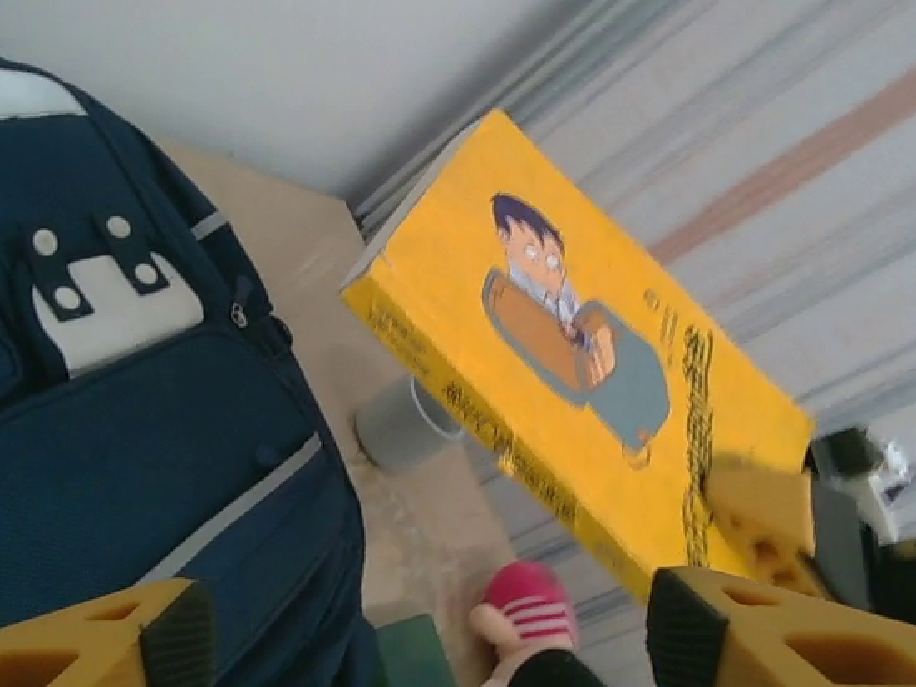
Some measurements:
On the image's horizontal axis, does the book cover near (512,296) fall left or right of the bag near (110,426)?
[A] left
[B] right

[B] right

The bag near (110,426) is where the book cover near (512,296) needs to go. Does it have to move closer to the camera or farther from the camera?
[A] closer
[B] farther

[B] farther

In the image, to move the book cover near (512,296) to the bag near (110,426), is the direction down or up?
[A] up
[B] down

[B] down

